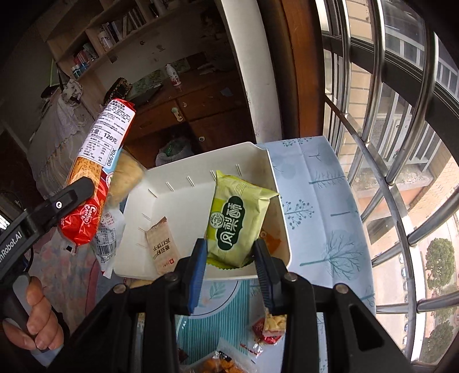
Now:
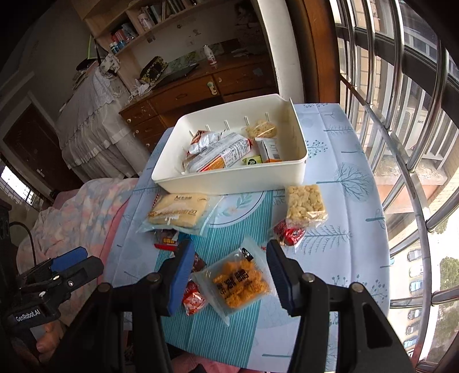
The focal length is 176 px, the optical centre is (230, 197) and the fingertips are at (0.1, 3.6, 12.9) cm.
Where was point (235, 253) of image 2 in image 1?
[213, 355]
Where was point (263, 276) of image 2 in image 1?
[245, 371]
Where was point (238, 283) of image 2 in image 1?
out of view
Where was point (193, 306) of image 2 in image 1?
out of view
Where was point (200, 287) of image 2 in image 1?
out of view
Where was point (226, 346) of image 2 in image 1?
out of view
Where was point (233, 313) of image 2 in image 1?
out of view
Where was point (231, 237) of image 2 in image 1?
[208, 330]
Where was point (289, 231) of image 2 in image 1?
[268, 337]
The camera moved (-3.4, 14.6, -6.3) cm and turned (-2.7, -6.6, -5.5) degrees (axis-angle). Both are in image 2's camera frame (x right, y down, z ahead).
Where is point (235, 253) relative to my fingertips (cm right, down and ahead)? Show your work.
In image 1: (213, 355)
Lens distortion: too large to triangulate
Estimated depth ≈ 26.7 cm
Right of the camera ≈ 0.8 cm
Down from the camera ≈ 8.7 cm
From the fingertips = (right, down, depth) - fingertips = (0.8, 8.7, 26.7) - (0.1, 3.6, 12.9) = (0.7, 5.1, 13.8) cm
Is that point where the fingertips would close? no
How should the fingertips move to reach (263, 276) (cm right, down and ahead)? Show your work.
In image 1: (245, 371)
Lens distortion: too large to triangulate
Estimated depth ≈ 23.8 cm
Right of the camera ≈ 4.9 cm
Down from the camera ≈ 11.7 cm
From the fingertips = (right, down, depth) - fingertips = (4.9, 11.7, 23.8) - (0.1, 3.6, 12.9) = (4.8, 8.1, 10.9) cm
Is that point where the fingertips would close? no
